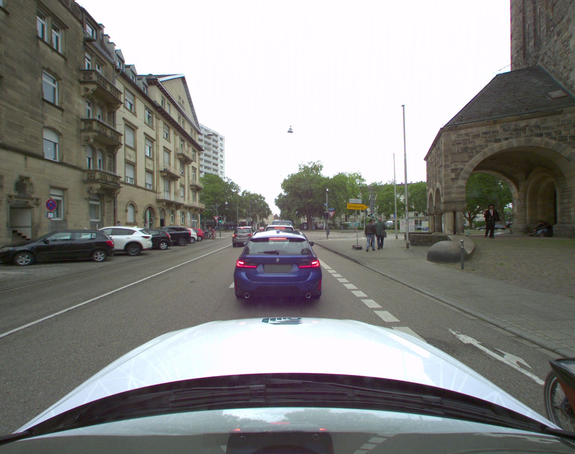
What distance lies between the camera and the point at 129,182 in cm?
2319

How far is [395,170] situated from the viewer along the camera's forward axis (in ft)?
74.5

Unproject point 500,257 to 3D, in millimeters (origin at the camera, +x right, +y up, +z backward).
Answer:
(7569, -1077, -9002)

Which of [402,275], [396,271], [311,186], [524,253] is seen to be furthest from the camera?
[311,186]

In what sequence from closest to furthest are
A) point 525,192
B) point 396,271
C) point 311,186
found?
point 396,271, point 525,192, point 311,186

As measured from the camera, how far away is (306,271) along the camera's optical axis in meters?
4.49

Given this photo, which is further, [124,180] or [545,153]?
[124,180]

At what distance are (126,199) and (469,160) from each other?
26564 millimetres

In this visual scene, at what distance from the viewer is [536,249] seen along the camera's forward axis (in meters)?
10.2

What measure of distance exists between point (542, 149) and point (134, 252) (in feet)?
73.3

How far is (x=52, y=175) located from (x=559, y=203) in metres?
29.5

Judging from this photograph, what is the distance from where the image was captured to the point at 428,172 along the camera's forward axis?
19.8 m

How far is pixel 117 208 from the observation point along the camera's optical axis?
21019 millimetres

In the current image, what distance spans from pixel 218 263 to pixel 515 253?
38.0ft

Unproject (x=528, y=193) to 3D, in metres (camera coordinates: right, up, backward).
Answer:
(15.83, 2.20, -16.70)

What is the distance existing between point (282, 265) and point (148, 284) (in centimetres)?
454

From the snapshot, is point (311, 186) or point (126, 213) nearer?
point (126, 213)

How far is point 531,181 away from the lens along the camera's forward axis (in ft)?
53.3

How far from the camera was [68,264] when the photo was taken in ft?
34.1

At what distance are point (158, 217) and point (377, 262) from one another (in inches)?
1044

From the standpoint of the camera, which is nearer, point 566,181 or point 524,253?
point 524,253

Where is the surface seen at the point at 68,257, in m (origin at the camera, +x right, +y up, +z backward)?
(-9.67, -1.34, -10.33)

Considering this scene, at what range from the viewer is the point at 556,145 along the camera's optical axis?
40.7 ft
